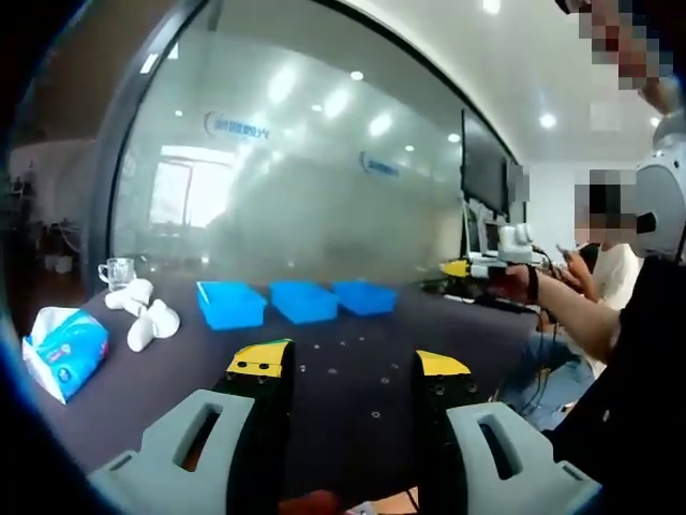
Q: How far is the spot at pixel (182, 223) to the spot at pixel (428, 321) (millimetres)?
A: Roughly 771 millimetres
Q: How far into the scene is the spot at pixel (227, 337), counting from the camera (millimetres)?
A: Roughly 329 millimetres
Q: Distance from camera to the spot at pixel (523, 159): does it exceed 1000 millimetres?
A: Yes
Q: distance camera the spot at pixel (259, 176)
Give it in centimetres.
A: Roughly 70.5 centimetres
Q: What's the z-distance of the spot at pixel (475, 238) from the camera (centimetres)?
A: Roughly 106.0 centimetres
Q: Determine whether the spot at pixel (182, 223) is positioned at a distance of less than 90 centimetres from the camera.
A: Yes
